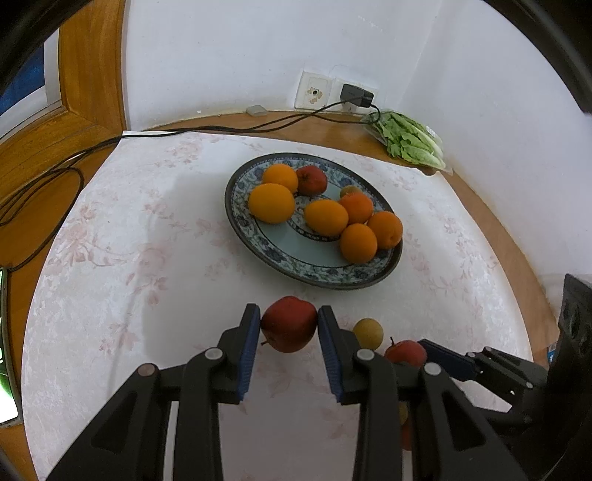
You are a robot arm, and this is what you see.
Q1. Looking at this photo, what's the depth of point (124,366)?
A1. 10.3cm.

Q2. How far apart, point to point, are point (307,106) and point (109,309)?
A2. 49.1cm.

Q3. If I'm looking through this camera, how far away is point (312,369)?
A3. 13.5cm.

